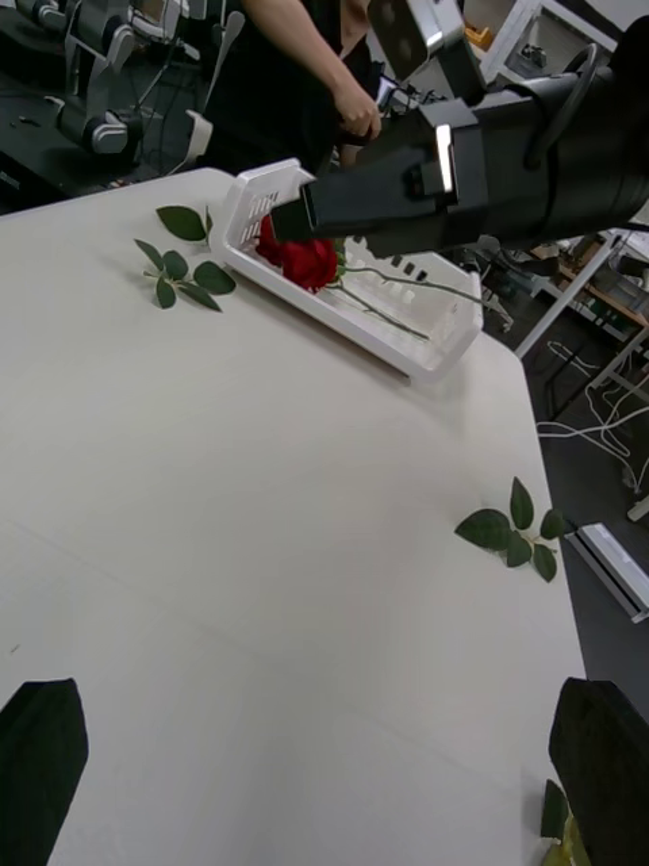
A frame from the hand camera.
**To increase the gap between the broad leaf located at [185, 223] and the red flower located at [311, 265] by moving only the broad leaf, do I sweep it right or left in the image? Answer in JSON.**
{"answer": "left"}

**Should a gripper that must stay clear of the red flower located at [311, 265] avoid moving right from the broad leaf, as seen by the camera? Answer in JSON.**
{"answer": "yes"}

